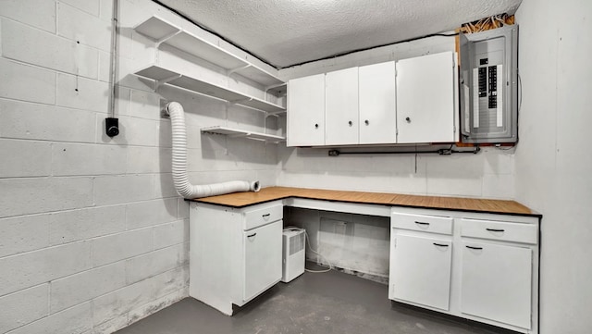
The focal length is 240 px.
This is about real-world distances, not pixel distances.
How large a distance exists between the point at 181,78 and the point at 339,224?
7.69ft

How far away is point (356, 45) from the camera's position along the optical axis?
9.29 feet

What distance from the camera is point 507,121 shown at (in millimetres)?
2117

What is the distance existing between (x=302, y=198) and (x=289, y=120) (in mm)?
1023

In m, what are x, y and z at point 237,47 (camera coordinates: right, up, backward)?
(-0.71, 1.44, -2.85)

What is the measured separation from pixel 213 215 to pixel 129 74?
1311mm

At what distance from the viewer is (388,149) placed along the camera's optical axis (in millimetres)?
2742

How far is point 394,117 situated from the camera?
237 cm

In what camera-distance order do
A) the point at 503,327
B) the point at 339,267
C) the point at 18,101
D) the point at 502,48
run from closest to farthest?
the point at 18,101 → the point at 503,327 → the point at 502,48 → the point at 339,267

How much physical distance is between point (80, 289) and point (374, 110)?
2804 mm

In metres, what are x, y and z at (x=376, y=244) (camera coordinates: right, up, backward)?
(0.93, -0.91, -2.76)

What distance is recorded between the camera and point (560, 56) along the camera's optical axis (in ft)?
4.45

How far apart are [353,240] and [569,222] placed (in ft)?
6.28

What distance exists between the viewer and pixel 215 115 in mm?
2596

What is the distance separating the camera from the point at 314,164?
10.6ft

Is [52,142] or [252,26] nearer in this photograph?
[52,142]

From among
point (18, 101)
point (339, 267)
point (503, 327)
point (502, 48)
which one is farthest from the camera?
point (339, 267)

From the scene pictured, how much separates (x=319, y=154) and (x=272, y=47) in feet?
4.77

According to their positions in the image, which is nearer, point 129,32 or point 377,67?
point 129,32

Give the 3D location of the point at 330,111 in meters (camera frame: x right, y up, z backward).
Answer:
(0.40, 0.64, -2.71)

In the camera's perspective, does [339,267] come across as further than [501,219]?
Yes

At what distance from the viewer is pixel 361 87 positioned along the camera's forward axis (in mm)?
2527

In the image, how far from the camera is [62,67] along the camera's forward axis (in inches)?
59.9
